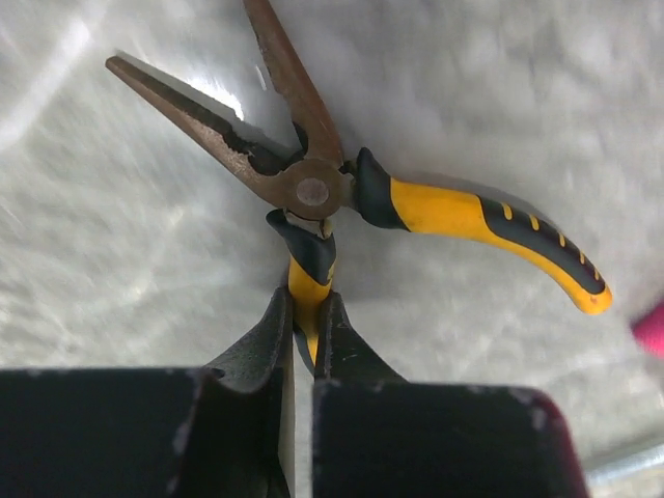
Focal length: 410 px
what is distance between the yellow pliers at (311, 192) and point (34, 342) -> 139 millimeters
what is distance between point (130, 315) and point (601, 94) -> 172 millimeters
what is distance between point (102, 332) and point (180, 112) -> 105 millimeters
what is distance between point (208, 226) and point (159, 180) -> 21 millimeters
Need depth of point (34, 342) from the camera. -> 164 millimeters
